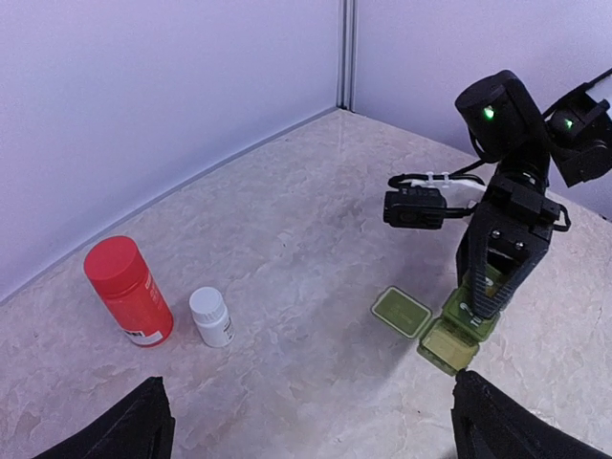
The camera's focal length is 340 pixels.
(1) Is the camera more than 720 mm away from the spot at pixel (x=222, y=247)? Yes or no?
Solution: No.
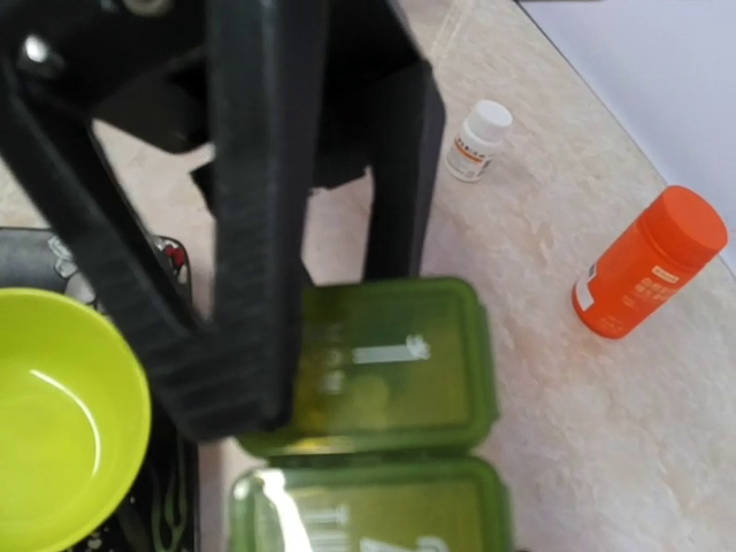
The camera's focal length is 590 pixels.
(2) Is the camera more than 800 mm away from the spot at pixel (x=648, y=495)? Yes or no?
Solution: No.
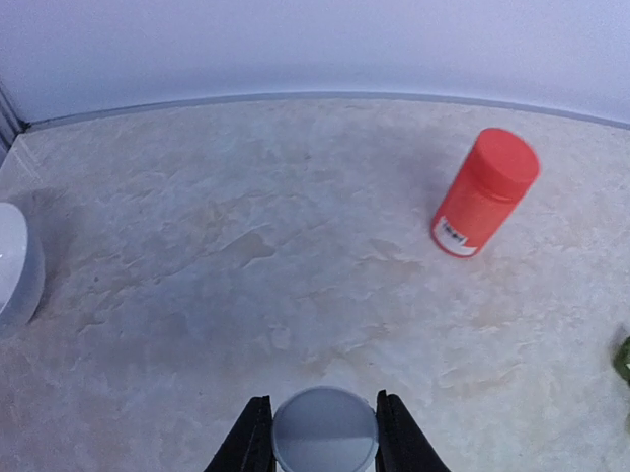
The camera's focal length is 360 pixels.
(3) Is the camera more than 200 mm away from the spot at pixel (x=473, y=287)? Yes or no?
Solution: Yes.
